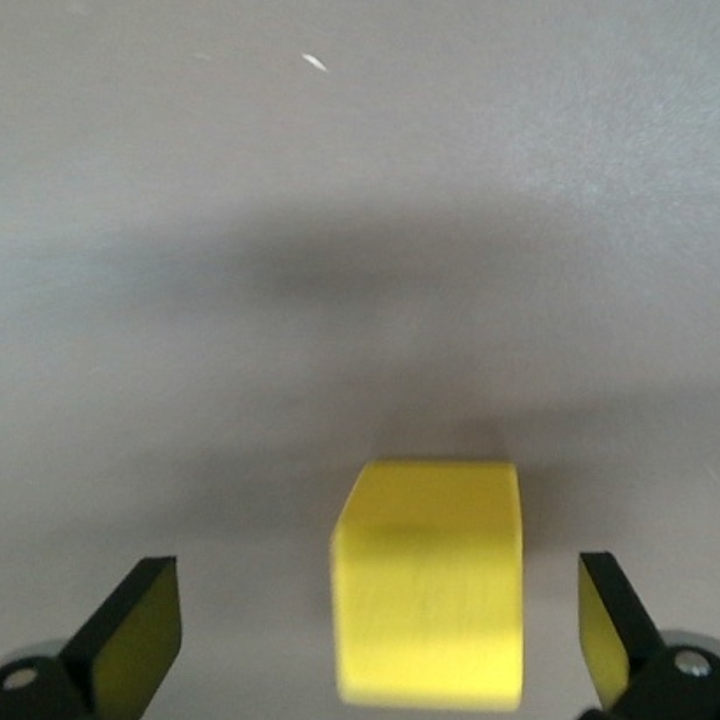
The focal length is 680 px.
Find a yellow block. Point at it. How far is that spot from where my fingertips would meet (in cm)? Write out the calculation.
Where the fingertips would meet: at (379, 566), depth ≈ 16.4 cm
Yellow block: at (431, 582), depth ≈ 17.6 cm
Ahead = object depth - fingertip depth = 17.6 - 16.4 = 1.2 cm
Right of the fingertips ≈ 1.3 cm
Down from the fingertips ≈ 0.9 cm
Distance = √(ahead² + right² + down²) = √(1.2² + 1.3² + 0.9²) = 2.0 cm
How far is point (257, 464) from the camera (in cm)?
23.6
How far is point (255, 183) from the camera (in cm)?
22.1
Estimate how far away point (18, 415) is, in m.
0.244
